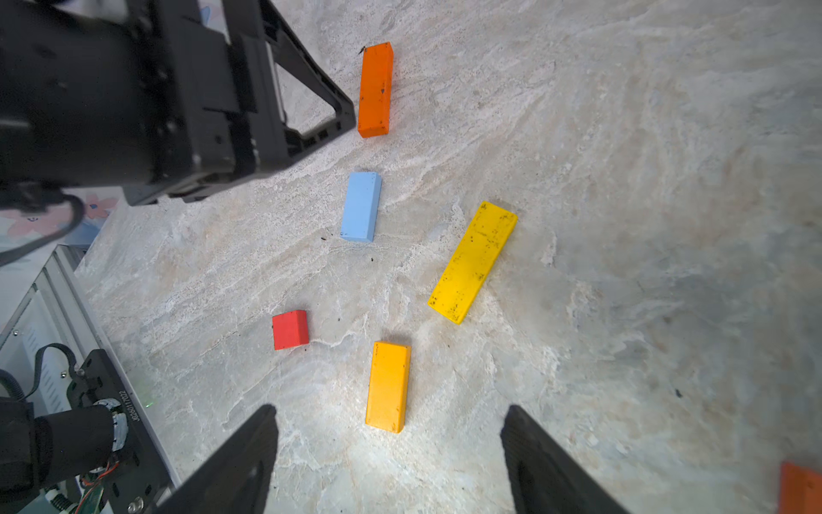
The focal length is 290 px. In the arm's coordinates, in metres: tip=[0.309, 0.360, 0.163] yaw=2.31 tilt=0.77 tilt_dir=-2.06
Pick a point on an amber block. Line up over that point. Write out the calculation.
Amber block: at (388, 385)
Where the gripper would land: (451, 372)
Error right in the image ≈ -0.048 m
Error up in the image ≈ -0.010 m
Image right, in the arm's axes = (cos(yaw), sin(yaw)) = (cos(2.31), sin(2.31)) = (-0.674, 0.739)
Image up, in the arm's axes = (-sin(yaw), cos(yaw)) = (-0.739, -0.674)
Move = error right × image right + error up × image up = -0.048 × (-0.674, 0.739) + (-0.010) × (-0.739, -0.674) = (0.040, -0.029) m
Goal = tip + move = (0.309, 0.360) + (0.040, -0.029) = (0.349, 0.331) m
Distance to move = √(0.040² + (-0.029)²) = 0.049 m
Lined up before the move (within 0.02 m)? 0.049 ≥ 0.02, so no
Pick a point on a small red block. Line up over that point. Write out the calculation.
Small red block: at (290, 328)
Where the gripper would land: (451, 372)
Error right in the image ≈ -0.145 m
Error up in the image ≈ 0.031 m
Image right, in the arm's axes = (cos(yaw), sin(yaw)) = (cos(2.31), sin(2.31)) = (-0.674, 0.739)
Image up, in the arm's axes = (-sin(yaw), cos(yaw)) = (-0.739, -0.674)
Move = error right × image right + error up × image up = -0.145 × (-0.674, 0.739) + 0.031 × (-0.739, -0.674) = (0.075, -0.128) m
Goal = tip + move = (0.309, 0.360) + (0.075, -0.128) = (0.384, 0.232) m
Distance to move = √(0.075² + (-0.128)²) = 0.148 m
Lined up before the move (within 0.02 m)? 0.148 ≥ 0.02, so no
